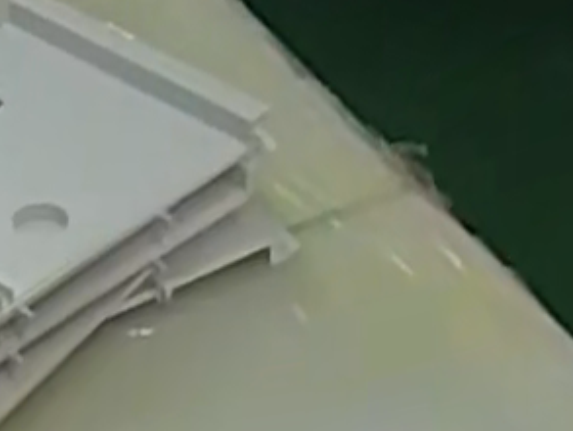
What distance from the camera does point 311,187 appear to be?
53.0 centimetres

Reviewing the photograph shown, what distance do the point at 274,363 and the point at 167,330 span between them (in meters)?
0.040

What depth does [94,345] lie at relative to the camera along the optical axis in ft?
1.492

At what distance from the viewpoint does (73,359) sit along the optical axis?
44.8 centimetres

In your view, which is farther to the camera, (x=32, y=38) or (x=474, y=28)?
(x=474, y=28)

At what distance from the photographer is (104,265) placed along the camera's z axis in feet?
1.437

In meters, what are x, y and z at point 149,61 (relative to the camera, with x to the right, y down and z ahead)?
(-0.051, -0.057, 0.497)

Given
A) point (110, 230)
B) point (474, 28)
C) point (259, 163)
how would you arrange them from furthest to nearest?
point (474, 28) > point (259, 163) > point (110, 230)

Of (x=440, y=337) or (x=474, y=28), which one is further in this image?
(x=474, y=28)

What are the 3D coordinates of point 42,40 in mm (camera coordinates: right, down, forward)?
(-93, -67, 508)

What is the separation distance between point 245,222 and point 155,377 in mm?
69

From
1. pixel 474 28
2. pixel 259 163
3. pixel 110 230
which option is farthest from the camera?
pixel 474 28

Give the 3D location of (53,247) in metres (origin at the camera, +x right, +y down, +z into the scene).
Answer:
(-0.075, 0.010, 0.429)

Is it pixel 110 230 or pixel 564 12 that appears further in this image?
pixel 564 12

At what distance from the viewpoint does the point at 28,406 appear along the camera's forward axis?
429 millimetres

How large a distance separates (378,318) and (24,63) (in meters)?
0.162

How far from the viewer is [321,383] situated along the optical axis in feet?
1.520

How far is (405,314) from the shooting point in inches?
19.23

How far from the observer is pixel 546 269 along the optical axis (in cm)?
115.5

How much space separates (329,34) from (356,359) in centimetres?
46.4

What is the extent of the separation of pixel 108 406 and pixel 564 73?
25.76 inches

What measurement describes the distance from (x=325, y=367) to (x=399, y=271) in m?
0.055

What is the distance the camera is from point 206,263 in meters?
0.480
